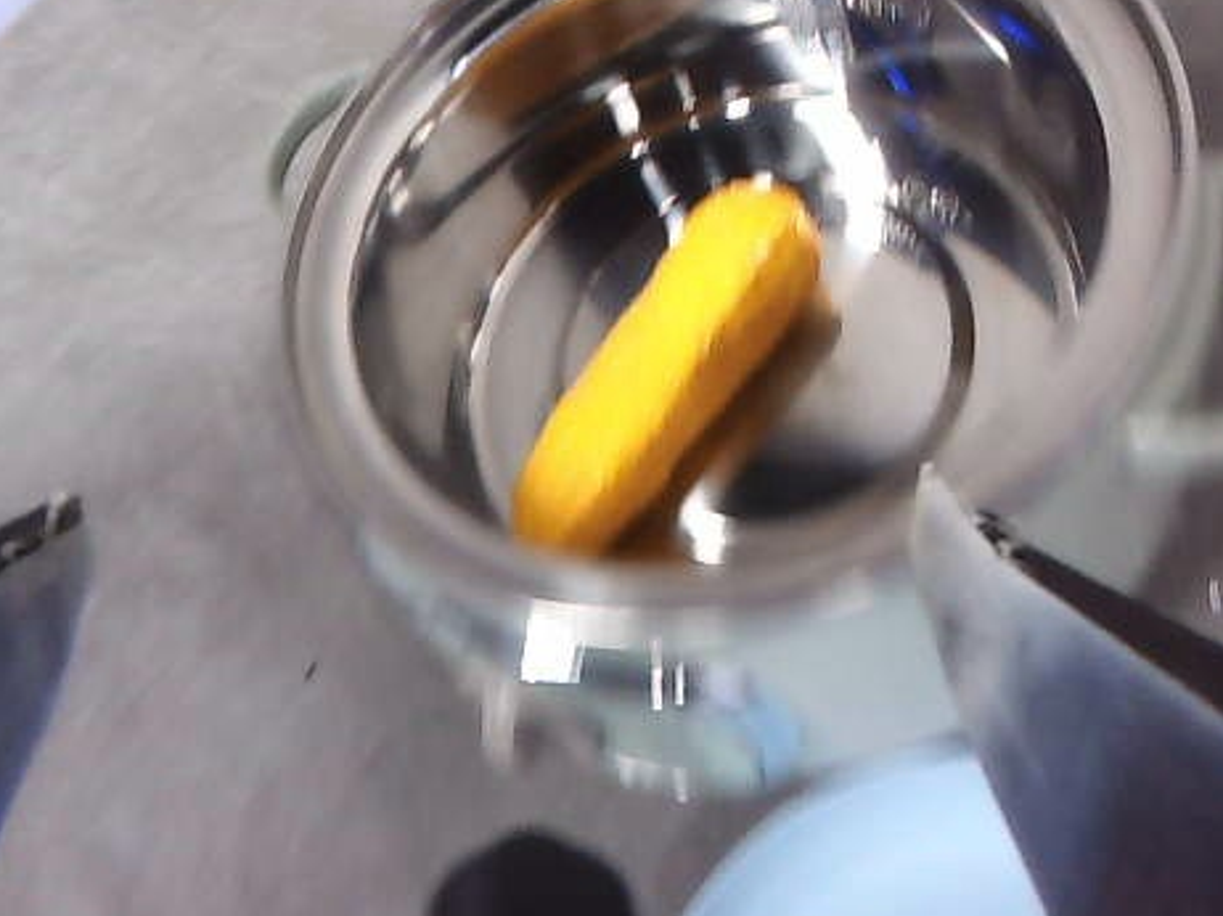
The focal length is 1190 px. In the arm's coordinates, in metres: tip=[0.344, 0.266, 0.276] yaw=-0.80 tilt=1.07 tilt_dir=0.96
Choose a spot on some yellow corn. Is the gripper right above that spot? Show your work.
Yellow corn: at (676, 366)
Spot straight below the gripper: below the image
Error right in the image ≈ -0.006 m
Error up in the image ≈ 0.131 m
Image right, in the arm's axes = (cos(yaw), sin(yaw)) = (cos(-0.80), sin(-0.80)) = (0.697, -0.717)
Image up, in the arm's axes = (-sin(yaw), cos(yaw)) = (0.717, 0.697)
Move = error right × image right + error up × image up = -0.006 × (0.697, -0.717) + 0.131 × (0.717, 0.697) = (0.090, 0.096) m
Goal = tip + move = (0.344, 0.266) + (0.090, 0.096) = (0.434, 0.362) m
Length of the move = √(0.090² + 0.096²) = 0.132 m
Lined up (within 0.02 m)? 0.132 ≥ 0.02, so no
